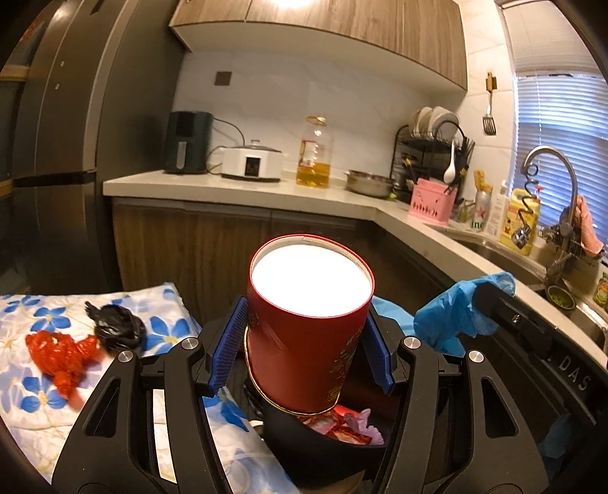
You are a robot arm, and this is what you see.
1. Distance from camera: which is greater, the spot at (x=163, y=340) or the red tub located at (x=310, y=323)?
spot at (x=163, y=340)
2. What's the z-distance of the spot at (x=412, y=257) from the camera in metres? No need to be exact.
0.55
3. Is the spot at (x=232, y=256) nearer the camera than the spot at (x=339, y=271), or is it the reverse?
spot at (x=339, y=271)
4. How far do you reckon the red tub located at (x=310, y=323) is from the spot at (x=163, y=340) in metres? No need to be exact.
0.32
5. What depth does the camera see the spot at (x=271, y=131) at in metres? No need to be exact.
1.13
6. What's the length of the vector from the spot at (x=303, y=293) to the spot at (x=339, y=271) in metres? No need to be exact.
0.02
7. How much extra distance from the camera does the spot at (x=179, y=117) have compared with the spot at (x=303, y=293) in metres? No need to be exact.
0.75
